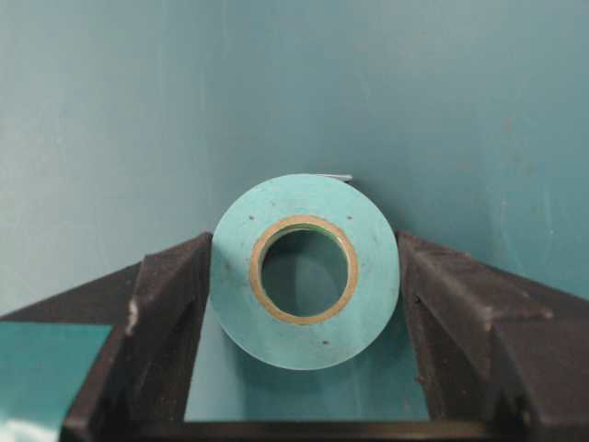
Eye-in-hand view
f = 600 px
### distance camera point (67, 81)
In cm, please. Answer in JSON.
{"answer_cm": 18.9}

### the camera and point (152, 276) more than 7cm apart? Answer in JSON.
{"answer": true}

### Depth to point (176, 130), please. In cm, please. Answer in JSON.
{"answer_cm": 18.3}

